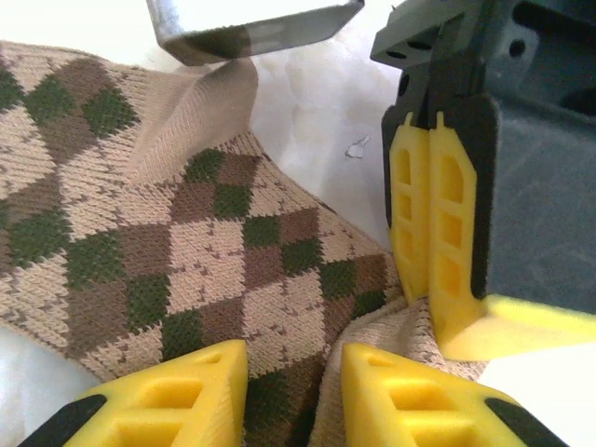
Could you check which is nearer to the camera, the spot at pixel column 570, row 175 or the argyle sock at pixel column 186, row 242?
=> That would be the spot at pixel column 570, row 175.
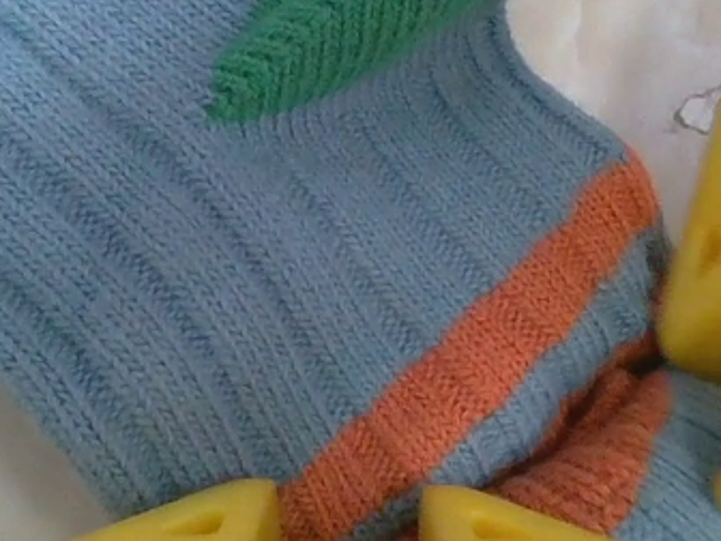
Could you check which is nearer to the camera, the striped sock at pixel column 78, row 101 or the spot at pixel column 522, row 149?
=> That would be the striped sock at pixel column 78, row 101.
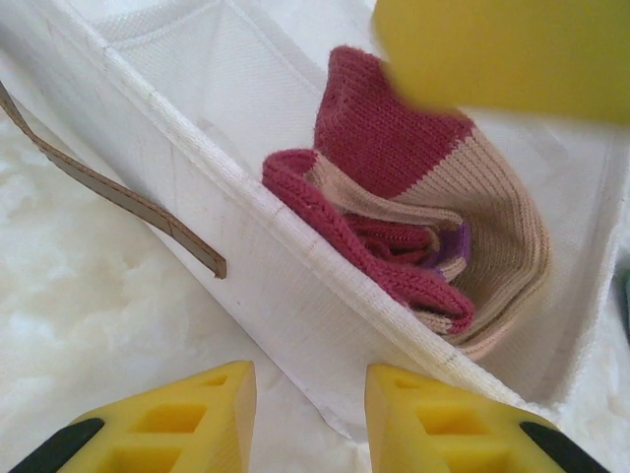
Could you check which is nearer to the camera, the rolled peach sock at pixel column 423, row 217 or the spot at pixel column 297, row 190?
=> That would be the spot at pixel column 297, row 190.
